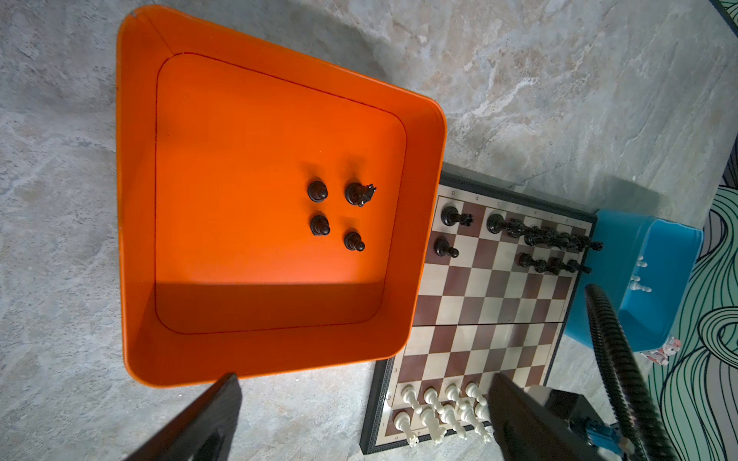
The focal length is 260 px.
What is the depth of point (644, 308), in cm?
44.1
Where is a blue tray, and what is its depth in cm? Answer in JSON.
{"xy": [654, 256], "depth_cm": 43.7}
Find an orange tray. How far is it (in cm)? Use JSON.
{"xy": [280, 359], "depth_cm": 18.2}
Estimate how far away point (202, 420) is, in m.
0.072
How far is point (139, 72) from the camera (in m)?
0.133
